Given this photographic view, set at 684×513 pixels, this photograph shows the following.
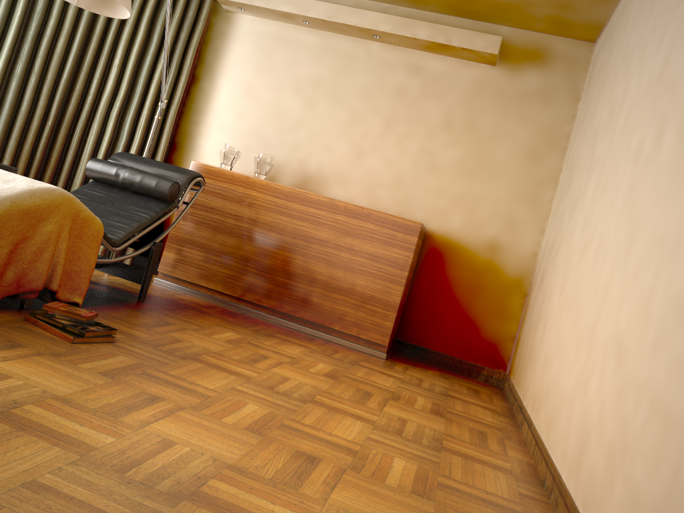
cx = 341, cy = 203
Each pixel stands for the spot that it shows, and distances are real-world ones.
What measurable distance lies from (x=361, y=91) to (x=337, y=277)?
146cm

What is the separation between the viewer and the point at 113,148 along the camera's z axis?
4329 mm

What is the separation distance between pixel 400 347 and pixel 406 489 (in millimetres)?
2491

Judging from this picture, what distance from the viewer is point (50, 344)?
2.04m

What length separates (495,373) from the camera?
3987 mm

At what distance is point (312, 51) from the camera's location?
15.0 feet

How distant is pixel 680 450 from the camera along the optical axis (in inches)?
43.3

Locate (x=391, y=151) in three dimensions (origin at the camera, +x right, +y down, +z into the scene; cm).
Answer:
(37, -38, 433)

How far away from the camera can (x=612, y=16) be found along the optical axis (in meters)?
3.70

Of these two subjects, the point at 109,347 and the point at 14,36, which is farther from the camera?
the point at 14,36

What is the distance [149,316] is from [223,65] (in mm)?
2397

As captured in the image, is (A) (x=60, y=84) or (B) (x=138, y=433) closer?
(B) (x=138, y=433)

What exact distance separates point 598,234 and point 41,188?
7.31ft

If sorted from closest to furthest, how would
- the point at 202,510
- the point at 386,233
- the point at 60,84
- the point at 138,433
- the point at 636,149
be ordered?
the point at 202,510
the point at 138,433
the point at 636,149
the point at 386,233
the point at 60,84

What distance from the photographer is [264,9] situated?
176 inches

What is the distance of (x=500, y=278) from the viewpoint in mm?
4066

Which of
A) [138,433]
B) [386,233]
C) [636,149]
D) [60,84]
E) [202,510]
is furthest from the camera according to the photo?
[60,84]

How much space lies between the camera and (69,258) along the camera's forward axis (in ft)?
8.48

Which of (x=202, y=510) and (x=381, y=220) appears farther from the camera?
(x=381, y=220)

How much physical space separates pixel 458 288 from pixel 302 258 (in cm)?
112

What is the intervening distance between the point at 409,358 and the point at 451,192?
3.94ft

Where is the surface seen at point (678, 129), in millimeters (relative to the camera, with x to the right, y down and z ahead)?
(946, -208, 1656)

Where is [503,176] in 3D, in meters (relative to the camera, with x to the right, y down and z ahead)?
(1.14, -0.19, 4.15)
